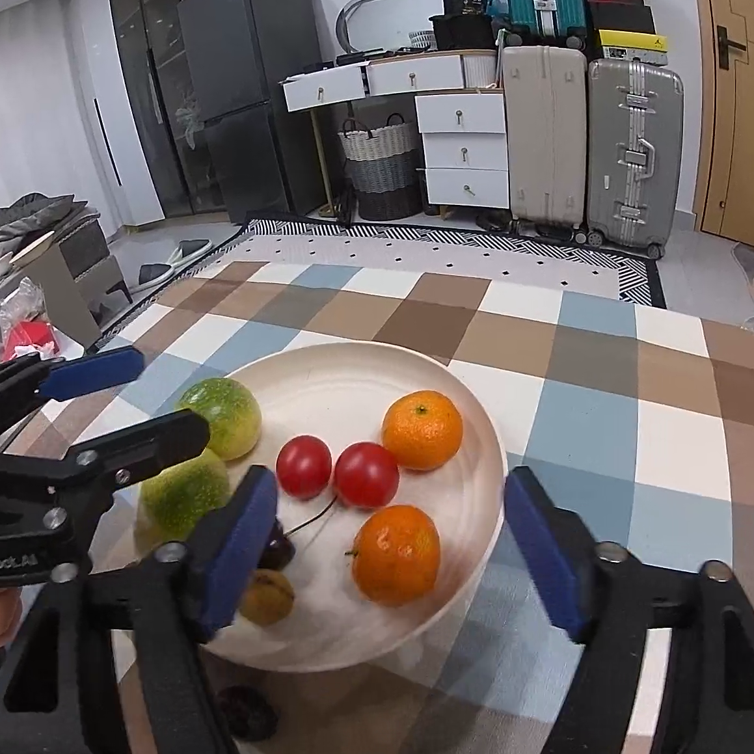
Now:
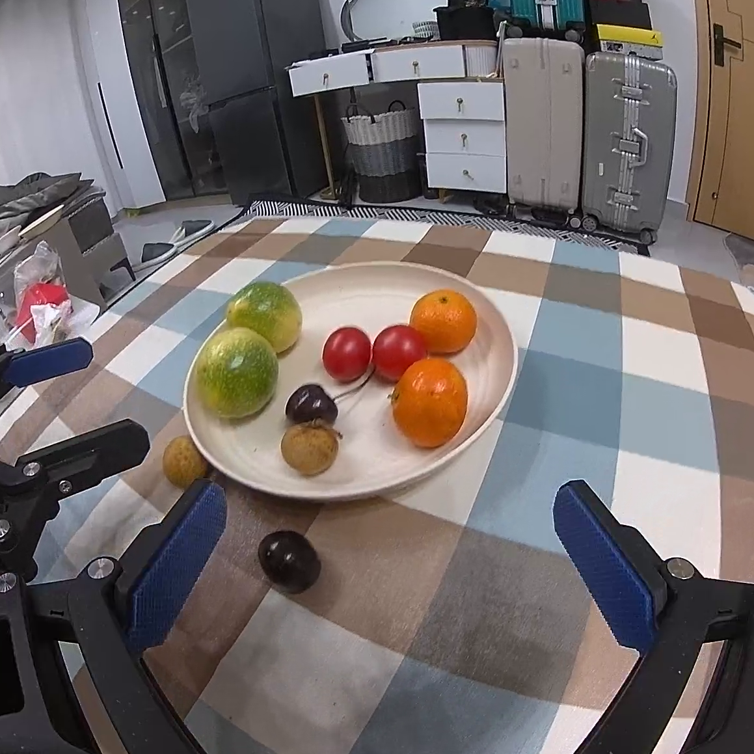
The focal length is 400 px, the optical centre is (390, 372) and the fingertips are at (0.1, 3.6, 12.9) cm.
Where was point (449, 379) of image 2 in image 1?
[415, 543]
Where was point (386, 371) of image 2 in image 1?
[350, 500]
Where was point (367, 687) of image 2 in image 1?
out of view
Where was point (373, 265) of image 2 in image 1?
[345, 342]
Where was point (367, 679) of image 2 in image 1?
out of view
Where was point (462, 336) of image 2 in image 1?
[443, 453]
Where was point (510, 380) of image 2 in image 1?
[497, 520]
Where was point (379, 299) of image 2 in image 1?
[353, 387]
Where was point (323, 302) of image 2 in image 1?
[289, 388]
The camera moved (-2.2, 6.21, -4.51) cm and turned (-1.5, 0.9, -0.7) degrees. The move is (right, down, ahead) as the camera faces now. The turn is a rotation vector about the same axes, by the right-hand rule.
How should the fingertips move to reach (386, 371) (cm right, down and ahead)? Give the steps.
Match in image 1: (350, 500)
Lens distortion: small
Corrected for the turn = (350, 500) rotated by (1.5, -0.9, 0.7) degrees = (342, 488)
Parallax in y = 488 - 371 = 117 px
Pixels from centre = 488 - 372 = 116 px
Depth = (focal length * move down - pixels from centre * move ahead) / parallax = (400 * 6.21 - 116 * (-4.51)) / 117 = (2484 - (-523.16)) / 117 = 3007.16 / 117 = 25.7 cm
Right of the camera = (x - centre x) * depth / focal length = (386 - 390) * 25.7 / 400 = -0.3 cm
Down from the camera = (y - centre y) * depth / focal length = (371 - 372) * 25.7 / 400 = -0.1 cm
From the fingertips = (right, down, depth) - fingertips = (-0.3, -0.1, 25.7) - (0.1, 3.6, 12.9) = (-0.4, -3.7, 12.8) cm
Between the fingers? no
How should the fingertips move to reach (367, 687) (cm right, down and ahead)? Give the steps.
Match in image 1: out of view, so can't triangulate
Depth by eye: about 13.0 cm
Right of the camera: about -0.9 cm
Down from the camera: about 13.3 cm
From the fingertips = (right, down, depth) - fingertips = (-0.9, 13.3, 13.0) - (0.1, 3.6, 12.9) = (-1.0, 9.7, 0.1) cm
Between the fingers? no
